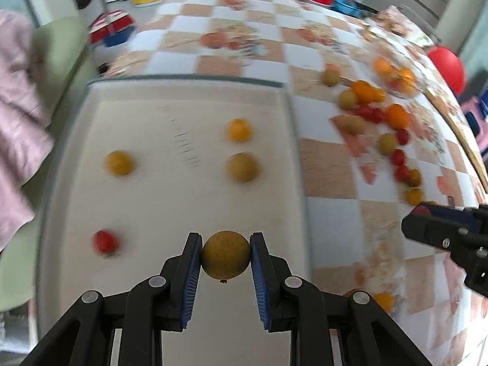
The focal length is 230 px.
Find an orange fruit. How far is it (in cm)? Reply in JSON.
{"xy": [238, 127], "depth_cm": 19.9}
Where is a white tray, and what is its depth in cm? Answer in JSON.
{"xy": [170, 122], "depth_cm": 21.7}
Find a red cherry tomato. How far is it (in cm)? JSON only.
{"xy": [105, 242], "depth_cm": 15.0}
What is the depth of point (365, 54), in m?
0.328
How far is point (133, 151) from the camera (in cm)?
20.1
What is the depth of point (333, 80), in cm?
25.6
